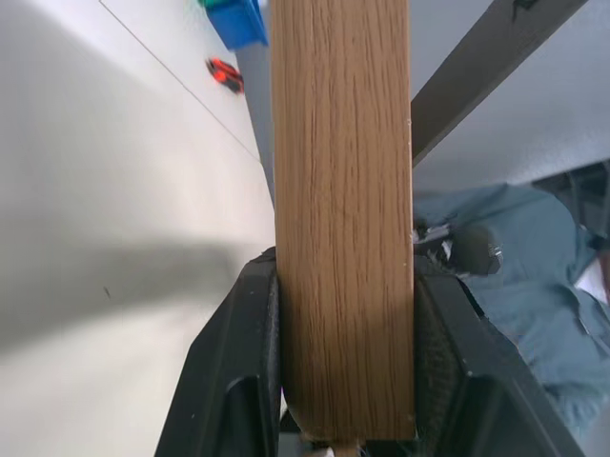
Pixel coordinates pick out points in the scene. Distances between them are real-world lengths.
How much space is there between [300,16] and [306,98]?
0.059 ft

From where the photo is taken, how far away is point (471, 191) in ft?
2.82

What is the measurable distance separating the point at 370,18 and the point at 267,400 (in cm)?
7.8

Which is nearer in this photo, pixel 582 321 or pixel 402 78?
pixel 402 78

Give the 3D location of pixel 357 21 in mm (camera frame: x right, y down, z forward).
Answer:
(11, -45, 79)

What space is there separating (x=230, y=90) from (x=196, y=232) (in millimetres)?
423

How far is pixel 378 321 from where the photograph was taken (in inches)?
2.94

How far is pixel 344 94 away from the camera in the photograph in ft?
0.26

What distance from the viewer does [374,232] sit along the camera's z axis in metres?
0.08

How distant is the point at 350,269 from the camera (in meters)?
0.08

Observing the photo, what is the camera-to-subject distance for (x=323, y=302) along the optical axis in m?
0.07

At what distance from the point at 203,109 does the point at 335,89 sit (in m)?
0.47

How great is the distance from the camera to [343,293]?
7.5cm

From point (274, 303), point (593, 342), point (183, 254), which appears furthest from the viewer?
point (593, 342)

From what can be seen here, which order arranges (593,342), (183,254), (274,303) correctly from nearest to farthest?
(274,303) → (183,254) → (593,342)

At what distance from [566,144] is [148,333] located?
99.7cm

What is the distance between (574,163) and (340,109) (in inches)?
41.21

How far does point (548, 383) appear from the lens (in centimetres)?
72.0

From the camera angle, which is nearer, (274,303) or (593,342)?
(274,303)

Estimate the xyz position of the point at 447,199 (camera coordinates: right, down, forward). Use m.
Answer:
(0.324, -0.070, 0.851)

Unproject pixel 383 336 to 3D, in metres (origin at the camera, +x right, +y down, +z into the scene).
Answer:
(0.016, 0.021, 0.075)

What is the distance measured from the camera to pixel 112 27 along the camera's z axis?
0.32 metres

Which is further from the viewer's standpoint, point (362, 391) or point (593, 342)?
point (593, 342)
